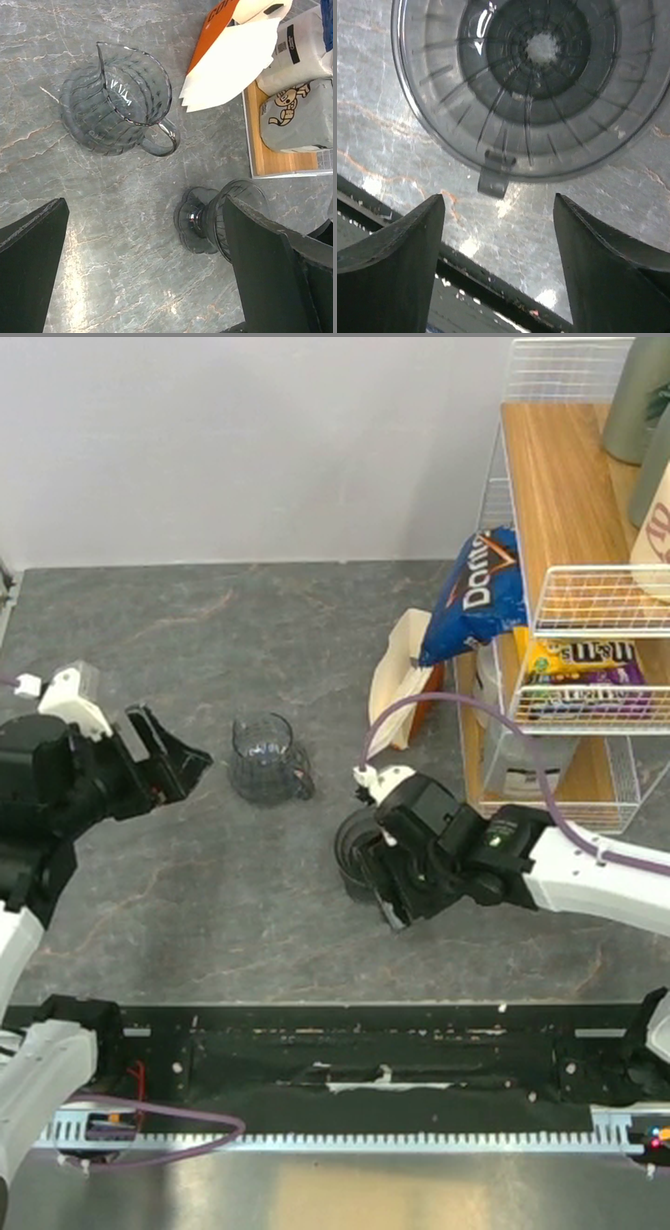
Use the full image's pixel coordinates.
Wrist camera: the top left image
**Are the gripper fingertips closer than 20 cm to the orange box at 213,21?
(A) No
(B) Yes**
A

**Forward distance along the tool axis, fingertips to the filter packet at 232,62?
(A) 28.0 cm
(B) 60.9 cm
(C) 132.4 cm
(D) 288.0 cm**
A

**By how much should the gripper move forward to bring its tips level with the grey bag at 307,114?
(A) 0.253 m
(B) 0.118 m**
A

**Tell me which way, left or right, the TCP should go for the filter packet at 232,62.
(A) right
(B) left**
A

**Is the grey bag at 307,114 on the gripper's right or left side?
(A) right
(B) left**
A

